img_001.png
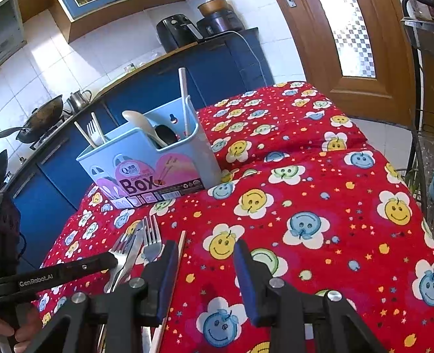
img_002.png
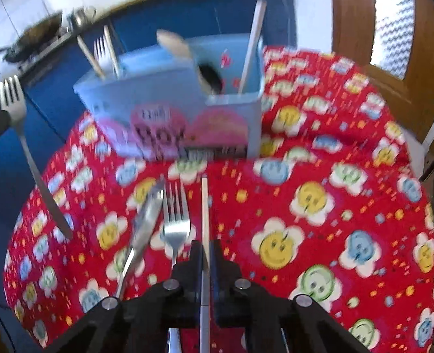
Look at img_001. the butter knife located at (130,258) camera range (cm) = 20.1
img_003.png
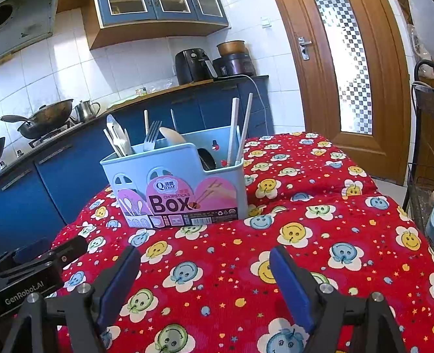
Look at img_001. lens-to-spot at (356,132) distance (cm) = 22.2
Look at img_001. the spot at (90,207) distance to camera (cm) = 37.3
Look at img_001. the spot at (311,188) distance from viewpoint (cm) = 17.7
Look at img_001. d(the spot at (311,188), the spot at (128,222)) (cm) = 24.0
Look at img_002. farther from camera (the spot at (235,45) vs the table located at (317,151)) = table located at (317,151)
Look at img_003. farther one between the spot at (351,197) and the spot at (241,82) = spot at (241,82)
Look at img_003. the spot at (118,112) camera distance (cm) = 73.8
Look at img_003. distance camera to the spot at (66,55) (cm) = 83.8
